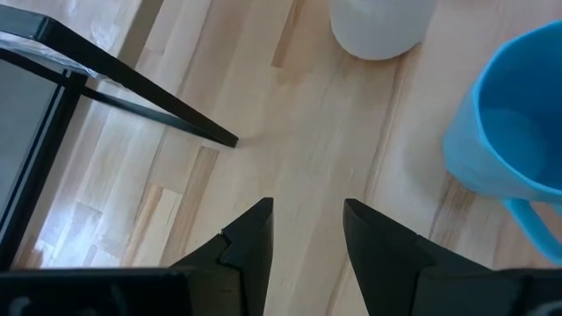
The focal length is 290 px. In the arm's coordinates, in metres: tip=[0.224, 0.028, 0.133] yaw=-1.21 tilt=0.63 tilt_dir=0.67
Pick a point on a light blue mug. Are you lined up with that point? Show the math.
Light blue mug: at (518, 132)
Spot straight below the gripper: (334, 223)
Offset right in the picture ≈ 0.148 m
Offset up in the picture ≈ 0.067 m
Picture right, in the arm's axes = (cos(yaw), sin(yaw)) = (cos(-1.21), sin(-1.21)) = (0.353, -0.936)
Picture up, in the arm's axes = (-sin(yaw), cos(yaw)) = (0.936, 0.353)
Move = offset right × picture right + offset up × picture up = 0.148 × (0.353, -0.936) + 0.067 × (0.936, 0.353) = (0.115, -0.115) m
Goal = tip + move = (0.224, 0.028) + (0.115, -0.115) = (0.339, -0.087) m
Length of the move = √(0.115² + (-0.115)²) = 0.163 m
Lined up (within 0.02 m)? 0.163 ≥ 0.02, so no
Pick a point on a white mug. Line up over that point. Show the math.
White mug: at (382, 27)
Spot straight below the gripper: (334, 223)
Offset right in the picture ≈ 0.047 m
Offset up in the picture ≈ 0.139 m
Picture right, in the arm's axes = (cos(yaw), sin(yaw)) = (cos(-1.21), sin(-1.21)) = (0.353, -0.936)
Picture up, in the arm's axes = (-sin(yaw), cos(yaw)) = (0.936, 0.353)
Move = offset right × picture right + offset up × picture up = 0.047 × (0.353, -0.936) + 0.139 × (0.936, 0.353) = (0.147, 0.005) m
Goal = tip + move = (0.224, 0.028) + (0.147, 0.005) = (0.371, 0.033) m
Length of the move = √(0.147² + 0.005²) = 0.147 m
Lined up before the move (within 0.02 m)? 0.147 ≥ 0.02, so no
